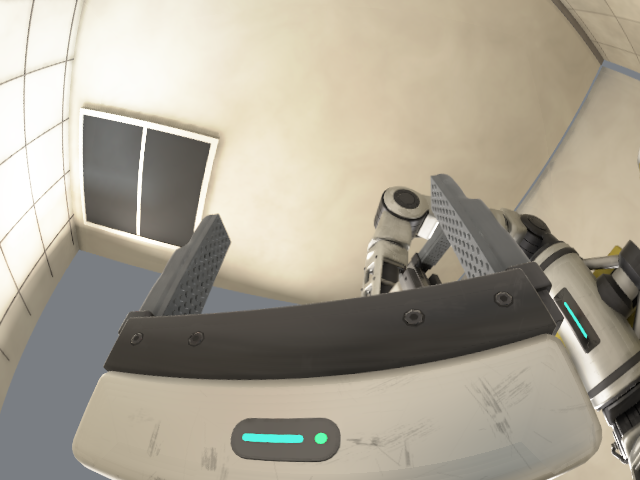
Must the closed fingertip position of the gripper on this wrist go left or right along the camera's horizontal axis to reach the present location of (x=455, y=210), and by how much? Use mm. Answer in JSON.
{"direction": "right", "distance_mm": 52}

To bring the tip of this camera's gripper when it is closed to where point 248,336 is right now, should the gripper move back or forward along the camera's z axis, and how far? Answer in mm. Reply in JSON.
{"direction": "back", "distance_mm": 89}

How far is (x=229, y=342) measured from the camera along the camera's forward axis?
0.206 feet

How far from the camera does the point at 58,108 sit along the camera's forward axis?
95.2 centimetres

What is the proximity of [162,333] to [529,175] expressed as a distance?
211.0cm

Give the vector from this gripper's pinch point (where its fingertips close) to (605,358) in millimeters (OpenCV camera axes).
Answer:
(415, 189, 115)

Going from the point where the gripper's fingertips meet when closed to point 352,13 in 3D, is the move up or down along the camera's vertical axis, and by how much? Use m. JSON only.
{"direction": "up", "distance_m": 0.935}

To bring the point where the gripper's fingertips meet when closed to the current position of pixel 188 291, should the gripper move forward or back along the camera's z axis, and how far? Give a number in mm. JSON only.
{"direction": "back", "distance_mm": 39}

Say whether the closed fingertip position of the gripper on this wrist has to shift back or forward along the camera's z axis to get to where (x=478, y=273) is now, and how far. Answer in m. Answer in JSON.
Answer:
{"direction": "back", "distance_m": 0.061}

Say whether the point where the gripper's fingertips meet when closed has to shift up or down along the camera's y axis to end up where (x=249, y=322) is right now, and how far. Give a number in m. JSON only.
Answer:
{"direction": "down", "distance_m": 0.035}

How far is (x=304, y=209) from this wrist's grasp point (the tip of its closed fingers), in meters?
1.466

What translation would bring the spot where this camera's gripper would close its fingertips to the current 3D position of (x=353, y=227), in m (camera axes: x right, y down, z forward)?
(0.192, -0.057, 1.565)

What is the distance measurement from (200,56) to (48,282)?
59.44 inches

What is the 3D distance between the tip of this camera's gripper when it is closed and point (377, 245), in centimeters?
31.1

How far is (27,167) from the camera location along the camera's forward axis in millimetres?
853

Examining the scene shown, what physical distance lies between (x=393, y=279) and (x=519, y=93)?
153.6 centimetres

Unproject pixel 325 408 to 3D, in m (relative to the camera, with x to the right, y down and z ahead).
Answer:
(0.001, 0.029, 0.045)

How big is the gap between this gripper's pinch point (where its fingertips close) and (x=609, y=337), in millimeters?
473

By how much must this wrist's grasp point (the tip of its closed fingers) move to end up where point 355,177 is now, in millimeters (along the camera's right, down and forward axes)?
(181, -308, 1360)

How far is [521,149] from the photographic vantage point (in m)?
1.458
